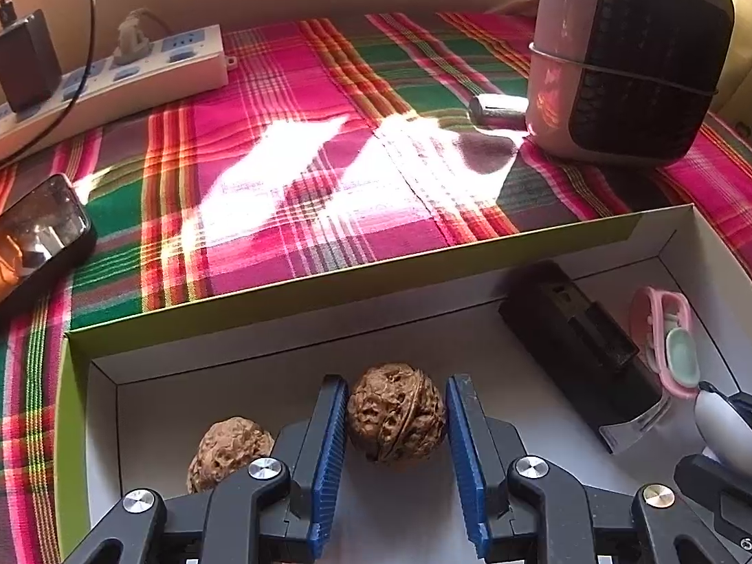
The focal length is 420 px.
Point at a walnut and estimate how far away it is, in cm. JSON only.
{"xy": [396, 408], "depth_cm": 10.5}
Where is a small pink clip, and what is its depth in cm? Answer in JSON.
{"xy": [660, 319], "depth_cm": 13.0}
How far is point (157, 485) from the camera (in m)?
0.104
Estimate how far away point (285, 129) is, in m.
0.216
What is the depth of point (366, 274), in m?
0.119
